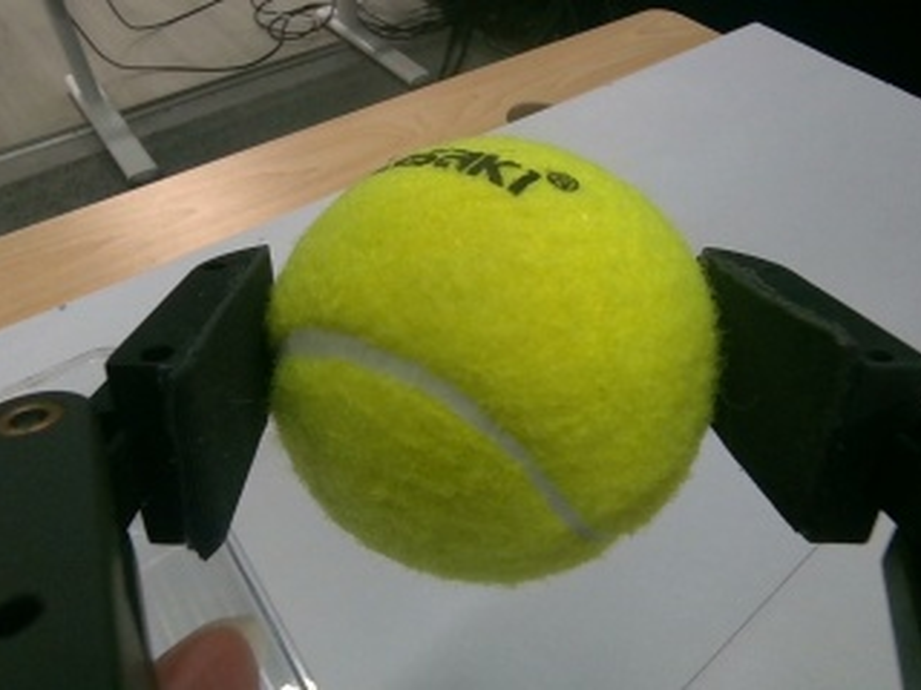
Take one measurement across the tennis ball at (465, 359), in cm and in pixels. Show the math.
Real size ≈ 6.6 cm
Edges: (277, 359), (718, 359)
Size in pixels = 718 - 277 = 441 px
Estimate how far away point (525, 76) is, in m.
0.521
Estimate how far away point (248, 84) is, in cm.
173.1
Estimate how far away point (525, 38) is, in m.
1.863
